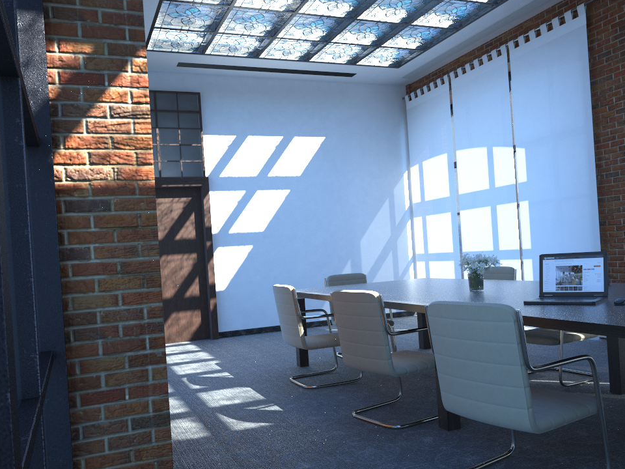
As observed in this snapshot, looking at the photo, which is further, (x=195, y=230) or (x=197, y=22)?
(x=195, y=230)

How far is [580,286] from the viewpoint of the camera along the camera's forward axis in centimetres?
344

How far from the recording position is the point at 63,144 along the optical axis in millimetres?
2356

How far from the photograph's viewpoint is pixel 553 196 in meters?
7.09

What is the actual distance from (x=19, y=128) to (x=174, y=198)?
728 centimetres

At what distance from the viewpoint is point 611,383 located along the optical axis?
433cm

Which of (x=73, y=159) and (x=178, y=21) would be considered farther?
(x=178, y=21)

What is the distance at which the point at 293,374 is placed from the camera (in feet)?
18.6

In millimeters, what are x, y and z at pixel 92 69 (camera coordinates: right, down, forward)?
(-918, -686, 2416)

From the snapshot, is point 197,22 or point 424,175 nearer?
point 197,22

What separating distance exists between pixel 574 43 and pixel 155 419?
21.0ft

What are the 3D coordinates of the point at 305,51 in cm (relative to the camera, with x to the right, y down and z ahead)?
(-11, -256, 818)

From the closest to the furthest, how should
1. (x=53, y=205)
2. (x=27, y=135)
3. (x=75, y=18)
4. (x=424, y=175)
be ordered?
(x=27, y=135) → (x=53, y=205) → (x=75, y=18) → (x=424, y=175)

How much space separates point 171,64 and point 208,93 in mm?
741

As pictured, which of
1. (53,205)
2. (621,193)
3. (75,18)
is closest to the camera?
(53,205)

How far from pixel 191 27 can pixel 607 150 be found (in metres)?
5.01

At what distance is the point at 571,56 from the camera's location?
22.2 ft

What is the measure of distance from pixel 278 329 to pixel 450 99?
462cm

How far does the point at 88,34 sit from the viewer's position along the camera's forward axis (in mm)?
2420

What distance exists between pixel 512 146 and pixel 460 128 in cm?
115

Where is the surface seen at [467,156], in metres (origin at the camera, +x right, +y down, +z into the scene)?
(2.28, -1.15, 8.58)

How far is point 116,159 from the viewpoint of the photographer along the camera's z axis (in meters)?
2.43

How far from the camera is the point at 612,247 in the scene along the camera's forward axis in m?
6.44
